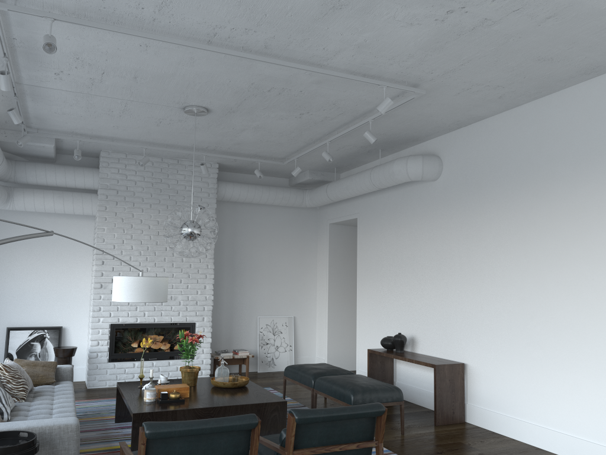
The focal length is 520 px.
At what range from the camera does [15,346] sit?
7061mm

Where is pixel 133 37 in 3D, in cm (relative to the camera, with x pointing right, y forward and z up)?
(-126, 389, 141)

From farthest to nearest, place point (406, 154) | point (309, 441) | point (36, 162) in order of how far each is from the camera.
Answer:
point (36, 162) > point (406, 154) > point (309, 441)

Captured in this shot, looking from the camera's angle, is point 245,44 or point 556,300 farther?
point 556,300

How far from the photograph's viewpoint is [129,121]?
5.97 metres

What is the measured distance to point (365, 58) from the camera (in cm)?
417

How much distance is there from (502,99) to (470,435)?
3257 millimetres

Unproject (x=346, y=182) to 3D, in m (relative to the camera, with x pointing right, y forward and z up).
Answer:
(0.62, 7.45, 0.64)

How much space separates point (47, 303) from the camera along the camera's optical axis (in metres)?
7.34

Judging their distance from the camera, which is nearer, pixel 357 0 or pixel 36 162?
pixel 357 0

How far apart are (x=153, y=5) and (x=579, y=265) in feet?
12.9

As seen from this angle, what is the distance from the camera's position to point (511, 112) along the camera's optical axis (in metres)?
5.30

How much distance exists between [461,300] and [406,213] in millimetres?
1487

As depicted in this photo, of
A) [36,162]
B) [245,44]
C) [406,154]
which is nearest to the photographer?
[245,44]

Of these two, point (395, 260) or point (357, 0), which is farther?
point (395, 260)

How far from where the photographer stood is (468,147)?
230 inches

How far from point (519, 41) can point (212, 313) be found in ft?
18.0

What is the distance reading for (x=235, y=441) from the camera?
2.96 m

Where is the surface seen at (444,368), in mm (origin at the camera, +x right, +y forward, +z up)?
(1482, 5510, -1482)

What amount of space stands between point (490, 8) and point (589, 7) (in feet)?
2.03

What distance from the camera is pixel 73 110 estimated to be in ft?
18.4

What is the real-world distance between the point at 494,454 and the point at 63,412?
3.59 meters

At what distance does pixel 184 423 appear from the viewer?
2.79 m
